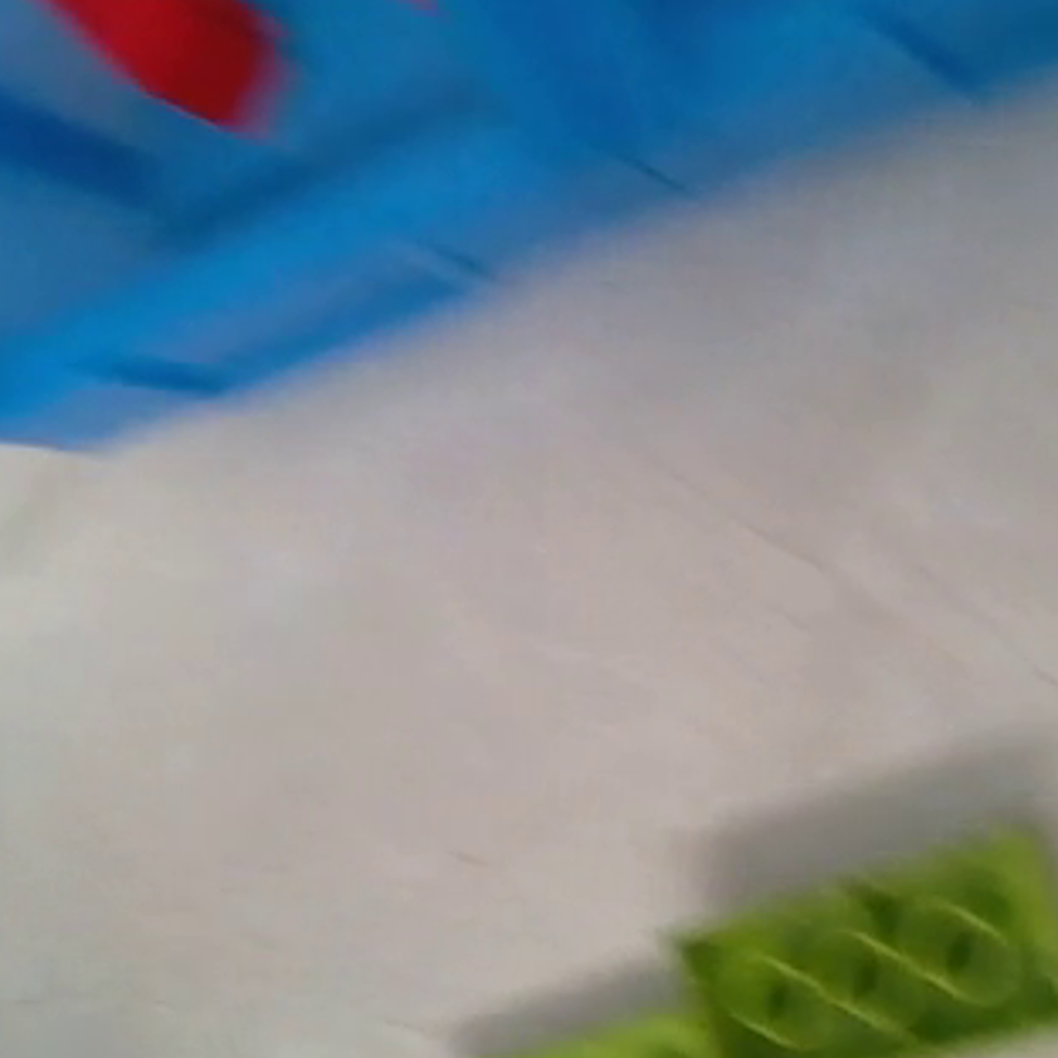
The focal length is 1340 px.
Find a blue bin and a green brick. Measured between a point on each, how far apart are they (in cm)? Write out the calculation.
Blue bin: pixel (679, 5), depth: about 19.5 cm
Green brick: pixel (934, 954), depth: about 21.1 cm
Gap across the image: about 14.9 cm
Depth gap = 21.1 - 19.5 = 1.6 cm
Total distance = sqrt(gap across the image^2 + depth gap^2) = sqrt(14.9^2 + 1.6^2) = 15.0 cm
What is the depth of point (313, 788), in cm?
29.5
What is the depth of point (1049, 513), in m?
0.221
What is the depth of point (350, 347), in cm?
26.2
